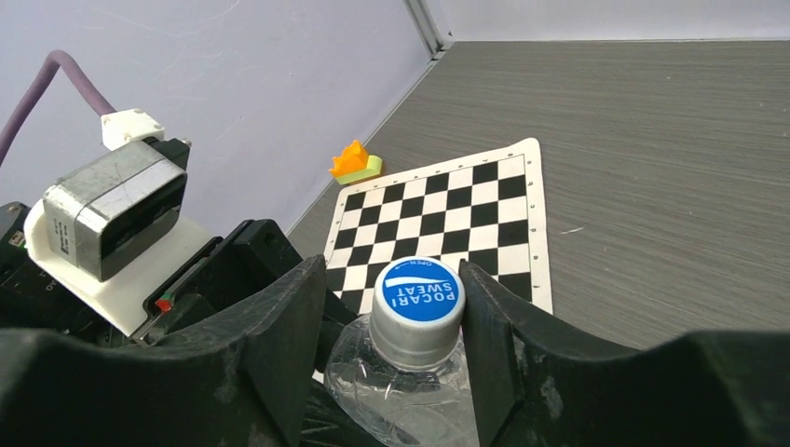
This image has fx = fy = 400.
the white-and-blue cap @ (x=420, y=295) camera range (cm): 12.4
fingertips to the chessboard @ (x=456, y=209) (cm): 41.4
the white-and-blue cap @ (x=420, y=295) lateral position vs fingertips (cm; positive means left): -1.0
